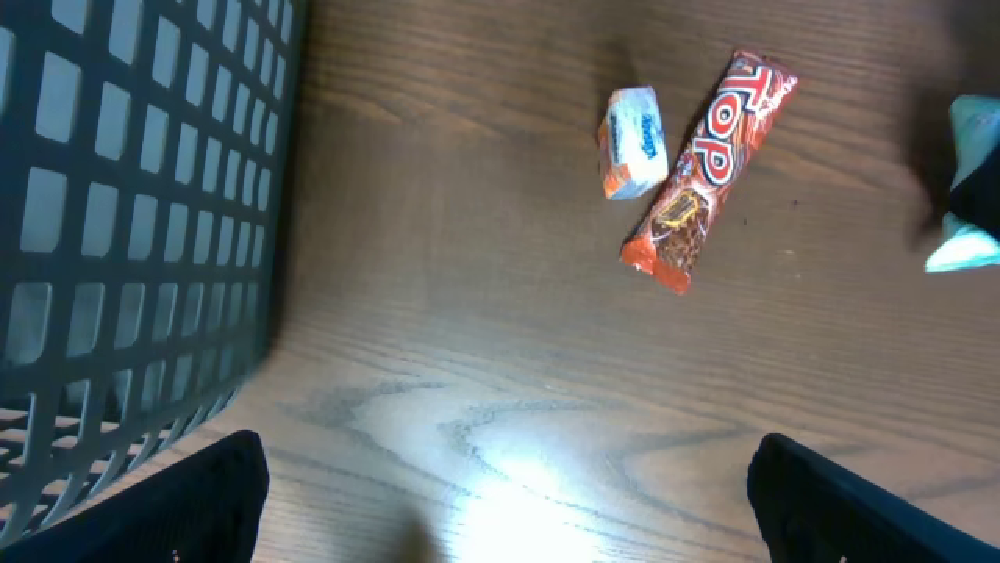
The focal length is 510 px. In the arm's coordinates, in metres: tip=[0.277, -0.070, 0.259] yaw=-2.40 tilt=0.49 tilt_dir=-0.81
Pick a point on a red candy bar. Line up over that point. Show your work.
Red candy bar: pixel (661, 249)
Spot straight below the gripper: (506, 344)
Offset right in the picture: about 0.104 m
Offset up in the picture: about 0.068 m
Picture right, in the arm's axes = (cos(yaw), sin(yaw)) = (cos(-2.40), sin(-2.40)) = (-0.737, -0.675)
Picture up, in the arm's axes = (-sin(yaw), cos(yaw)) = (0.675, -0.737)
Move = offset right * picture right + offset up * picture up = 0.104 * (-0.737, -0.675) + 0.068 * (0.675, -0.737) = (-0.031, -0.120) m
Goal = tip + move = (0.277, -0.070) + (-0.031, -0.120) = (0.246, -0.190) m
Length of the move = sqrt((-0.031)^2 + (-0.120)^2) = 0.124 m
Lined up already (within 0.02 m)? 0.124 >= 0.02, so no
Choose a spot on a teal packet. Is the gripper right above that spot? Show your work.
Teal packet: pixel (966, 251)
Spot straight below the gripper: (506, 344)
Offset right in the picture: about 0.290 m
Offset up in the picture: about 0.067 m
Picture right, in the arm's axes = (cos(yaw), sin(yaw)) = (cos(-2.40), sin(-2.40)) = (-0.737, -0.675)
Picture up, in the arm's axes = (-sin(yaw), cos(yaw)) = (0.675, -0.737)
Move = offset right * picture right + offset up * picture up = 0.290 * (-0.737, -0.675) + 0.067 * (0.675, -0.737) = (-0.169, -0.245) m
Goal = tip + move = (0.277, -0.070) + (-0.169, -0.245) = (0.108, -0.315) m
Length of the move = sqrt((-0.169)^2 + (-0.245)^2) = 0.298 m
Lined up (within 0.02 m)? 0.298 >= 0.02, so no
